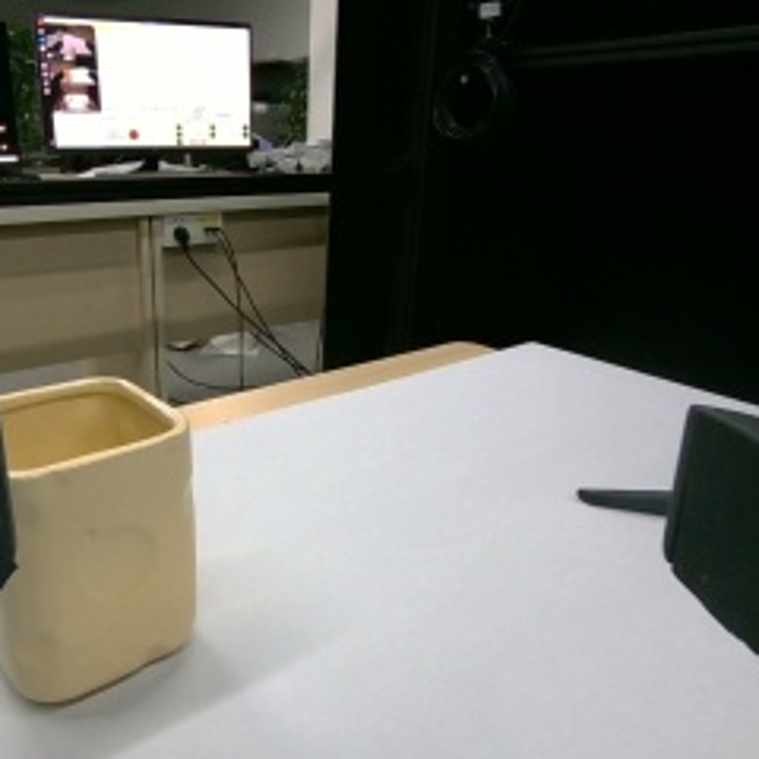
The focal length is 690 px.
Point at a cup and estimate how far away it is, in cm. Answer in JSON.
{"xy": [90, 536], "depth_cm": 24.5}
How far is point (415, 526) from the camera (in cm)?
40.3
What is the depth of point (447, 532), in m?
0.40
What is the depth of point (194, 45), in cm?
190.0
